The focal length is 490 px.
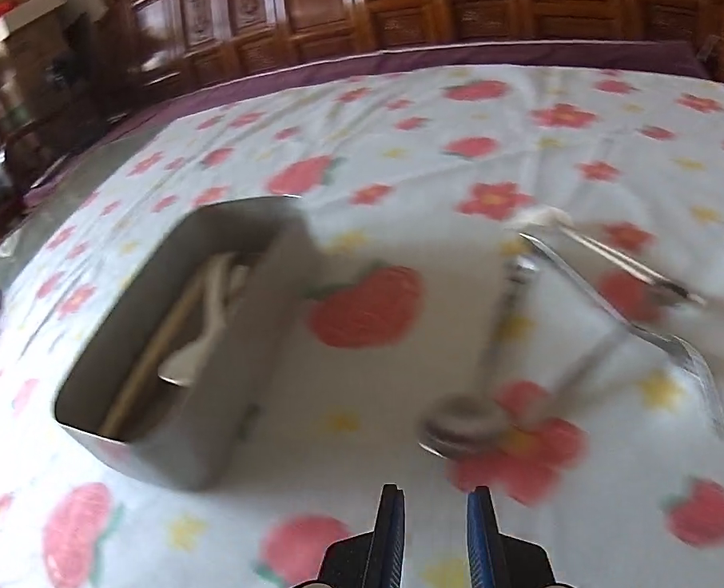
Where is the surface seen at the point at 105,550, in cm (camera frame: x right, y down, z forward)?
(-16.4, 14.5, 24.3)

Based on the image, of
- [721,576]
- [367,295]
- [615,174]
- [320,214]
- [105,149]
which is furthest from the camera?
[105,149]

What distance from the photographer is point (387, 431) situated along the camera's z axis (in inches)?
9.86

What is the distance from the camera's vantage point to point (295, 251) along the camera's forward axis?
33.0 cm

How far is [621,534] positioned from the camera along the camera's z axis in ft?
0.568

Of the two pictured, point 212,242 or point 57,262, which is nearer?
point 212,242

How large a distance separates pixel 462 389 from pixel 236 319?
5.17 inches

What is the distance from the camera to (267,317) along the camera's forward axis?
30.4 centimetres

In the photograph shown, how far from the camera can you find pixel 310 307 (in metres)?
0.341

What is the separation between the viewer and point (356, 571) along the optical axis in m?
0.081

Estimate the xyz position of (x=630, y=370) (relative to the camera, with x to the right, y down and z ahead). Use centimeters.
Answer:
(14.2, 3.7, 23.3)

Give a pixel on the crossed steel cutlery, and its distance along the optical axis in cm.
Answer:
(566, 331), 26.4 cm

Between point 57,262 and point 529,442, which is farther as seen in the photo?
point 57,262

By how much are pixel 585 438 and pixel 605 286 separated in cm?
11.1

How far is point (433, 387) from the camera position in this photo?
0.861 feet

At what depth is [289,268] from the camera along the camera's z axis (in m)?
0.327

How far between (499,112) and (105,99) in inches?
73.55

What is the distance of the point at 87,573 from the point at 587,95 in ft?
2.119
